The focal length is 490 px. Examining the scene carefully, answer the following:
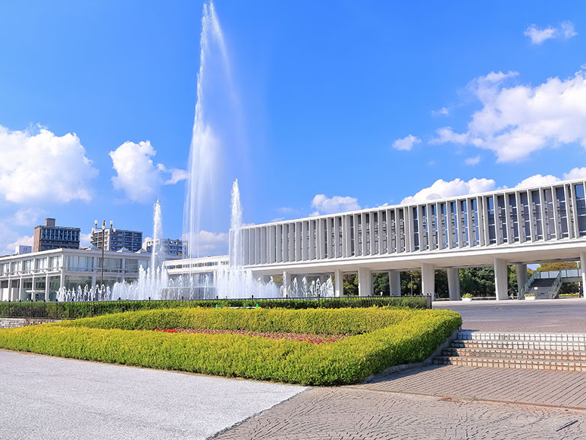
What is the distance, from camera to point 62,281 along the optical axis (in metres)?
74.4

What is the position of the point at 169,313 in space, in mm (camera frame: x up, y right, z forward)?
(-3508, -4617, 18672)

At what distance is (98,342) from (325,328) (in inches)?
252

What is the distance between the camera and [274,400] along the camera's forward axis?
760 centimetres

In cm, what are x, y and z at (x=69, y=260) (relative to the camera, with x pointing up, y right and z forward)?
(-610, -3356, 7547)

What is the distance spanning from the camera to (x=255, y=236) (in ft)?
242

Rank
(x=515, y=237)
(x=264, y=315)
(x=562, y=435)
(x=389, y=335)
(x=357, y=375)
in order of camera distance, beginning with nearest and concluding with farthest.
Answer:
(x=562, y=435) < (x=357, y=375) < (x=389, y=335) < (x=264, y=315) < (x=515, y=237)

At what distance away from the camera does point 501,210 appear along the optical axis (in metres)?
49.8

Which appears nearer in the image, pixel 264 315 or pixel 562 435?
pixel 562 435

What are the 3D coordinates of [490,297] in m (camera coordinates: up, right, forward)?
(-10.73, 27.59, 67.95)

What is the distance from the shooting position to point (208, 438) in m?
5.63

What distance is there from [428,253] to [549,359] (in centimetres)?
4444

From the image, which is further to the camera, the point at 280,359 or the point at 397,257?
the point at 397,257

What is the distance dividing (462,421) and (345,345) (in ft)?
12.2

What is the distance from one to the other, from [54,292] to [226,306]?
64789mm

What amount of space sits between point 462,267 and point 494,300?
11.2m

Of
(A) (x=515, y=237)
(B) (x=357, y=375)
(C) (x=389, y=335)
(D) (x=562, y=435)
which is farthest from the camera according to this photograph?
(A) (x=515, y=237)

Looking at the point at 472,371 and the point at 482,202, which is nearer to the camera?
the point at 472,371

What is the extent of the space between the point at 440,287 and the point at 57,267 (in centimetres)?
5817

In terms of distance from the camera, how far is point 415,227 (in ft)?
184

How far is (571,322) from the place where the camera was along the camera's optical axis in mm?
16844

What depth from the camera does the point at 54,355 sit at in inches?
562

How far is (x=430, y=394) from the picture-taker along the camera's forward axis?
790 centimetres
